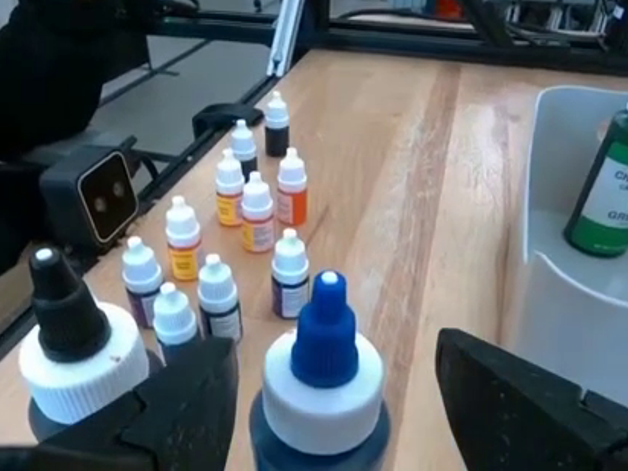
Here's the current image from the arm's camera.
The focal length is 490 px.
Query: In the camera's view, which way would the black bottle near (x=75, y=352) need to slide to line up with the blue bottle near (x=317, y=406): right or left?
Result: right
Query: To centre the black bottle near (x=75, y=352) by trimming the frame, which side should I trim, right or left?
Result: right
